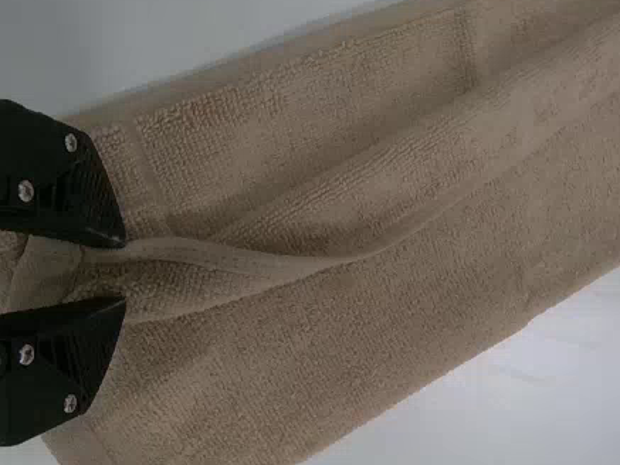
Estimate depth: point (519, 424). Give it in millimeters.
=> I'd estimate 312 mm.
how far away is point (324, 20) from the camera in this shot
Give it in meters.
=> 0.232 m, roughly.
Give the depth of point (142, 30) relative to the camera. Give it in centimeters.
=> 20.4 cm or so.
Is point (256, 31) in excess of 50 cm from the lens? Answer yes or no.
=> no
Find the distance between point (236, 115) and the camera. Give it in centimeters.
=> I'd estimate 21.7 cm.
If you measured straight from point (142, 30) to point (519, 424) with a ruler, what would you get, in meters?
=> I'd say 0.278 m.
